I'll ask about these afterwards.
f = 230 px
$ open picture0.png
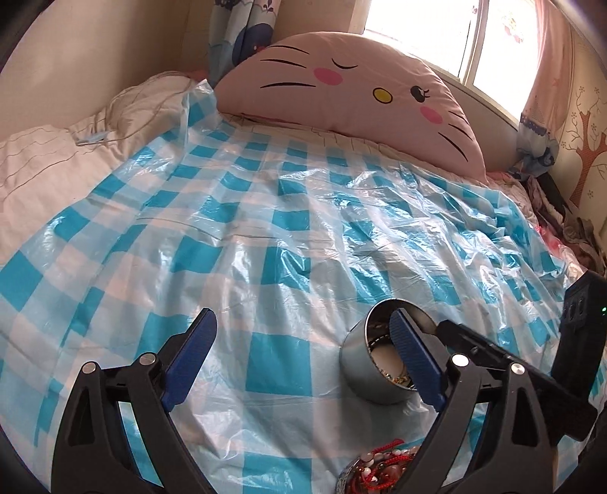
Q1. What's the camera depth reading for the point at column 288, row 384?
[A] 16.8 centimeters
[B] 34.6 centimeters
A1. [A]

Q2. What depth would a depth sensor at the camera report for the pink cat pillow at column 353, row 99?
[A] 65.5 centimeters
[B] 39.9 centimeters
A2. [A]

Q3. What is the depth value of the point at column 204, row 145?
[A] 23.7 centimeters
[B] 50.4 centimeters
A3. [B]

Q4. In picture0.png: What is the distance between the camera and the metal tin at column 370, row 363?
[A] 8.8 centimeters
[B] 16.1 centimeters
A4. [B]

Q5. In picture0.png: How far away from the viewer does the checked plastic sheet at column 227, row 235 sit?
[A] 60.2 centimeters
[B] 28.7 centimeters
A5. [B]

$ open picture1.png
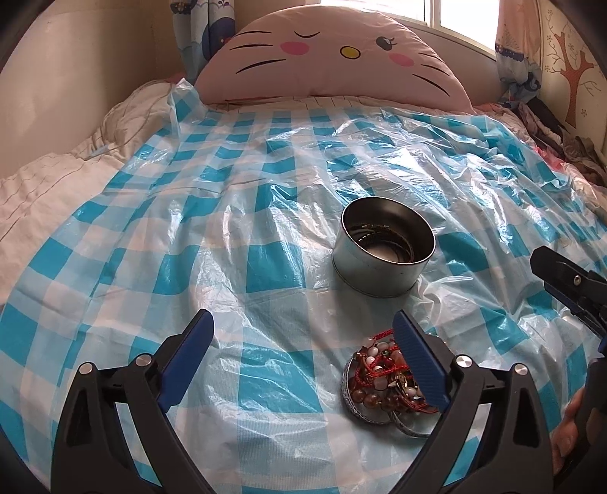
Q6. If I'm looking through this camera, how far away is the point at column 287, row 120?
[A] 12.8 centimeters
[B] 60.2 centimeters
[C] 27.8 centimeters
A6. [B]

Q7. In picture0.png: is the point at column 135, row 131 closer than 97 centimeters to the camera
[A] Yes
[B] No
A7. [A]

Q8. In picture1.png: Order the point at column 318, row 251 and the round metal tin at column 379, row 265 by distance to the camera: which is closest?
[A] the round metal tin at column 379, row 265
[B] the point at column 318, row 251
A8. [A]

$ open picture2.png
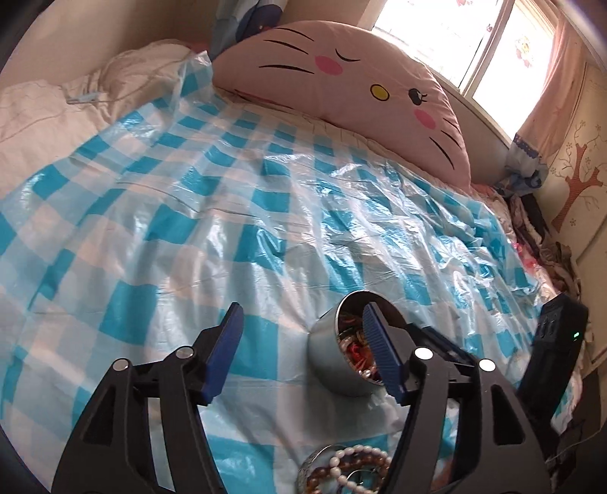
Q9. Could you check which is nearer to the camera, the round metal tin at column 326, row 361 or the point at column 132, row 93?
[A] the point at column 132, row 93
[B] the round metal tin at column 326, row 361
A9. [B]

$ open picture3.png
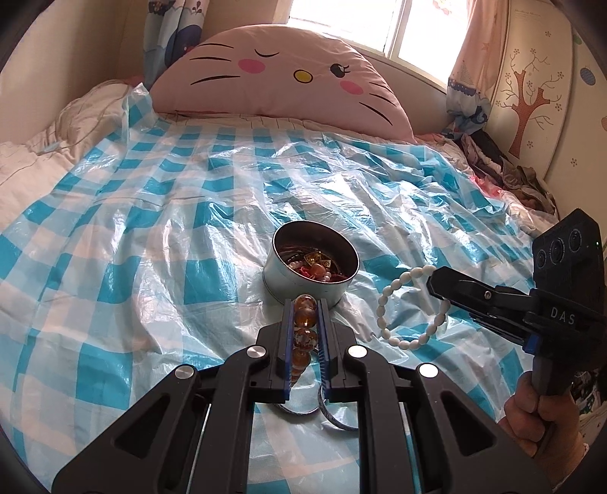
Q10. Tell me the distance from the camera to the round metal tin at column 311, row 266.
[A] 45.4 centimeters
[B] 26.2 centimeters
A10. [B]

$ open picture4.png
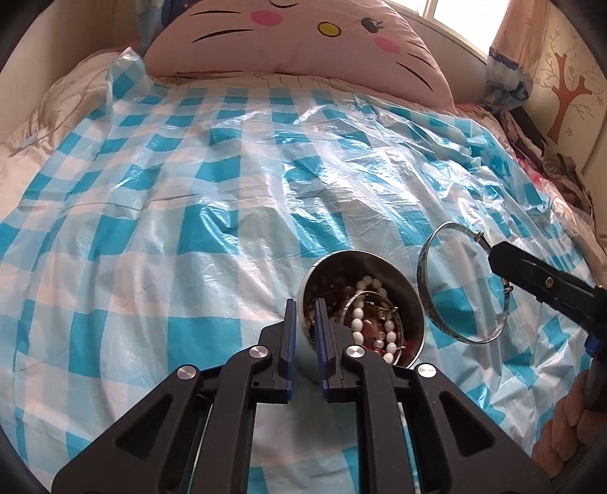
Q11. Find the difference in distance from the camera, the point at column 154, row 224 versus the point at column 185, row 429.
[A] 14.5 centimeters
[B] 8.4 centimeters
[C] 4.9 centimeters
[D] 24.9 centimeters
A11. [A]

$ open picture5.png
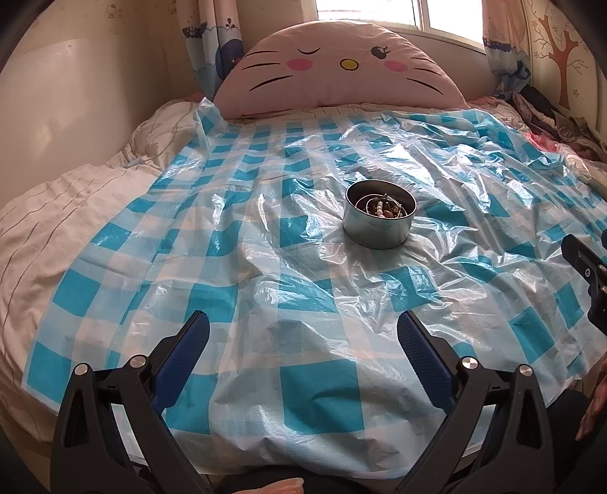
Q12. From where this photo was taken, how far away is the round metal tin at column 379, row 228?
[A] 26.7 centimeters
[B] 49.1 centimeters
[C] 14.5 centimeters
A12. [A]

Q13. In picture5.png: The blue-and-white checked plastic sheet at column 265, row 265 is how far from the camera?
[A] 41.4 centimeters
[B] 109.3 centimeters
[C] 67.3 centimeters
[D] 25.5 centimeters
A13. [D]

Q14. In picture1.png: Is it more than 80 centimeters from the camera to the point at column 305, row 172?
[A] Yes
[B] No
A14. [B]

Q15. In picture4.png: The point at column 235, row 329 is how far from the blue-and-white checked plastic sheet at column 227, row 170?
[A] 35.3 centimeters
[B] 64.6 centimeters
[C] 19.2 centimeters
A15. [C]

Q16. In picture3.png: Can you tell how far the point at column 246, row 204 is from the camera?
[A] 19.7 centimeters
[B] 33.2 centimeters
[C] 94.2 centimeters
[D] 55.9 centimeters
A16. [B]

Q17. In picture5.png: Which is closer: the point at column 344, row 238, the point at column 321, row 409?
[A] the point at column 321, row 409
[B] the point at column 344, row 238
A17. [A]

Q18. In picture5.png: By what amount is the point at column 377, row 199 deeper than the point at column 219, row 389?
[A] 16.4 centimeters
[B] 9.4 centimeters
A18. [A]

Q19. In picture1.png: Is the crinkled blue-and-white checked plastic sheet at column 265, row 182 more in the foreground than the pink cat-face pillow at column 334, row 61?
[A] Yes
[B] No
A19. [A]

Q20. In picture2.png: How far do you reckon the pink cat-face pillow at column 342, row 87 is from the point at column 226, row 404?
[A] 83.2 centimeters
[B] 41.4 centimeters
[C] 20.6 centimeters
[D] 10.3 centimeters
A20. [A]

